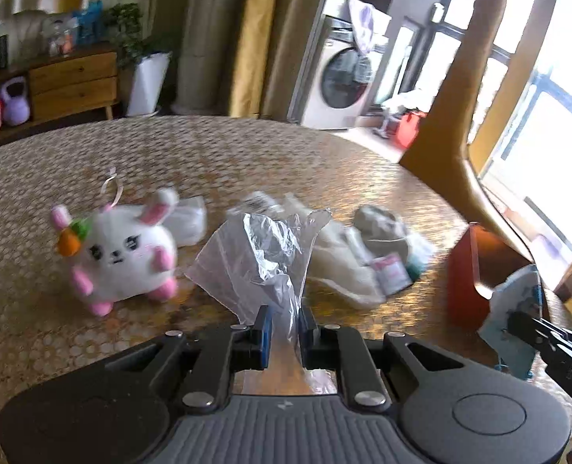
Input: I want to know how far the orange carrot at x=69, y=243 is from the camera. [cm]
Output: It's 20 centimetres away.
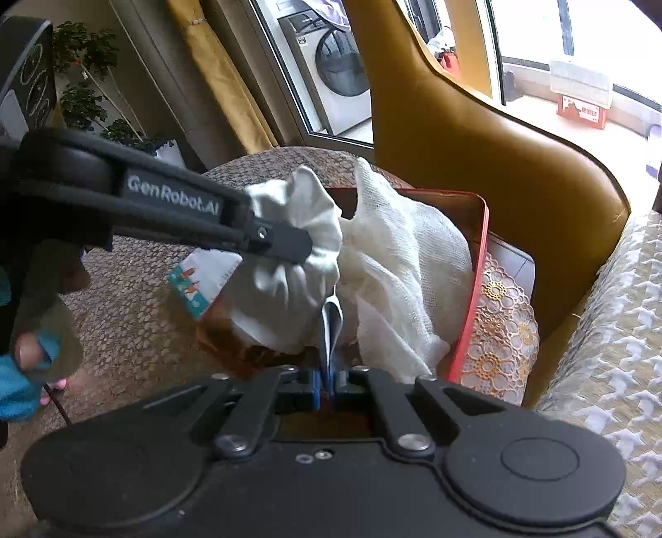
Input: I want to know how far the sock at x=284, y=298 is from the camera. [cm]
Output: It's 16 centimetres away.
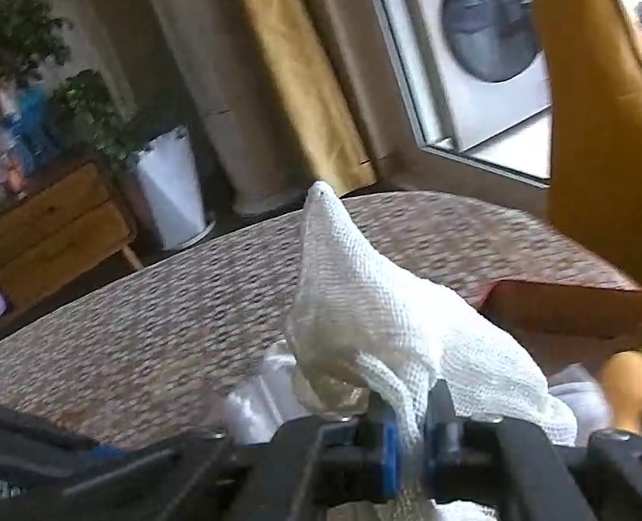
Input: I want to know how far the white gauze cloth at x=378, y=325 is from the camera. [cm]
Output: It's 13 centimetres away.
